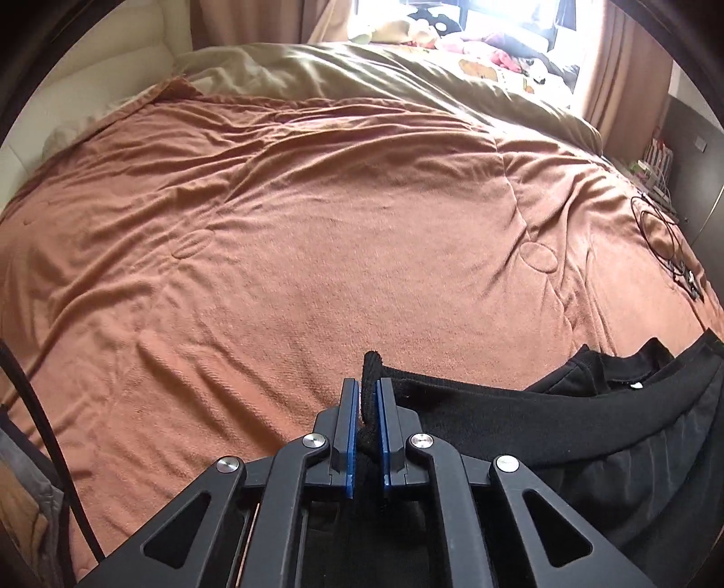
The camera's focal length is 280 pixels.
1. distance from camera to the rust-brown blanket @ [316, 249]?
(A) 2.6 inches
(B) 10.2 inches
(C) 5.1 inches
B
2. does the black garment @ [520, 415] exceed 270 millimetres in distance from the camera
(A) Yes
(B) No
B
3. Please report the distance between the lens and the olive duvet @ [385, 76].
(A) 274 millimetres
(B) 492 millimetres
B
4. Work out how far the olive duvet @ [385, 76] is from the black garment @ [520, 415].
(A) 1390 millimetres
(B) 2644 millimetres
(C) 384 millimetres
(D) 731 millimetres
D
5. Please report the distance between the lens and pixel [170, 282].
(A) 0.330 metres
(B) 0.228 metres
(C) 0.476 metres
B
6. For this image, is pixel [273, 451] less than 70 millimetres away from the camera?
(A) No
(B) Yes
A
